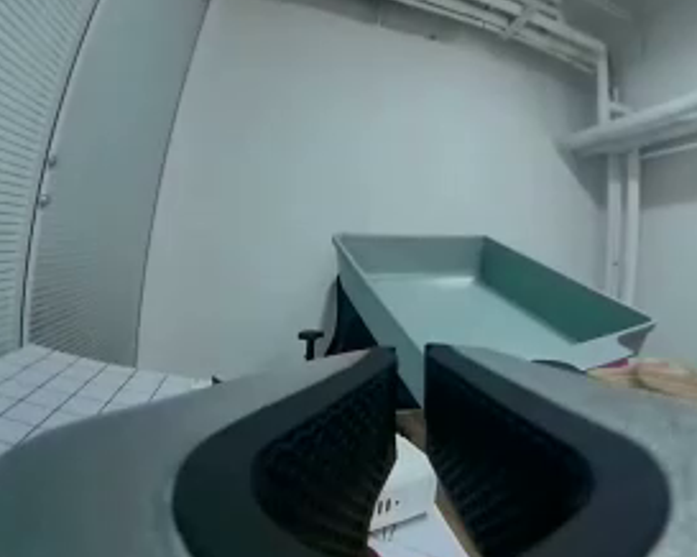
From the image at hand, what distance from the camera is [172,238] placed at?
83.02 inches

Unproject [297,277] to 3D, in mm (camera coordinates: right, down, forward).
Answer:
(-297, -4, 2327)

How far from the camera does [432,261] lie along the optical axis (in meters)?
0.359

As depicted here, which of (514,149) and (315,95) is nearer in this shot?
(315,95)

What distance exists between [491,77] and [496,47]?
0.286 meters

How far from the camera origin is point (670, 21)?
1.737 meters

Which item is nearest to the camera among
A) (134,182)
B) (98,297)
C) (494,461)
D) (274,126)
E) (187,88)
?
(494,461)

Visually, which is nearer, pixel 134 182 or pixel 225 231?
pixel 134 182

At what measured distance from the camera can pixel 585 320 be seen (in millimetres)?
254

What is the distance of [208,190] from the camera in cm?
214.4

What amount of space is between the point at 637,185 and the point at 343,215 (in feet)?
6.879

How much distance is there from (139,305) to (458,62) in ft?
8.208

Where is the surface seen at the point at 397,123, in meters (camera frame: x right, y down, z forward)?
(0.296, -0.980, 2.324)

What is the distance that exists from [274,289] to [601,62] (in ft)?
9.077

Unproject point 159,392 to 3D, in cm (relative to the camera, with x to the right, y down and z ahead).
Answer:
(-38.2, 24.3, 80.2)

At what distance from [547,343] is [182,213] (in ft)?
7.176

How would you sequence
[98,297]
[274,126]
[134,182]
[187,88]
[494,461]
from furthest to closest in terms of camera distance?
[274,126], [187,88], [134,182], [98,297], [494,461]

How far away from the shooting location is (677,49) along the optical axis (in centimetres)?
173.5

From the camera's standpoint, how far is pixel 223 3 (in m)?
1.991

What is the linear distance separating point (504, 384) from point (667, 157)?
304.4 centimetres

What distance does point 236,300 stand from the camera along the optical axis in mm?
2264

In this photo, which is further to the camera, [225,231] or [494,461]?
[225,231]

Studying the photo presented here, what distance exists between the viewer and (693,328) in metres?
1.986
